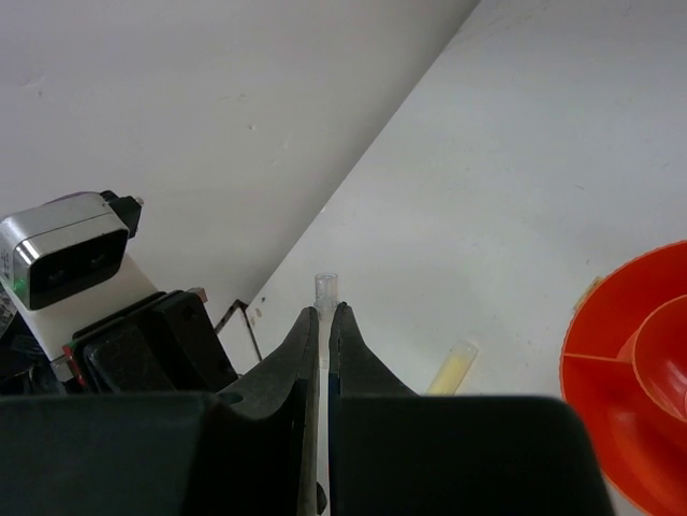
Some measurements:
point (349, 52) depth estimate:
67.9 centimeters
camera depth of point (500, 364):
37.2 centimeters
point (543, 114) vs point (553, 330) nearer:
Point (553, 330)
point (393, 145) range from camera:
67.0 centimeters
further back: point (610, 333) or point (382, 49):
Point (382, 49)
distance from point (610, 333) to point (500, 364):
12.8 centimeters
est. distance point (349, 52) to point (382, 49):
5.8 centimeters
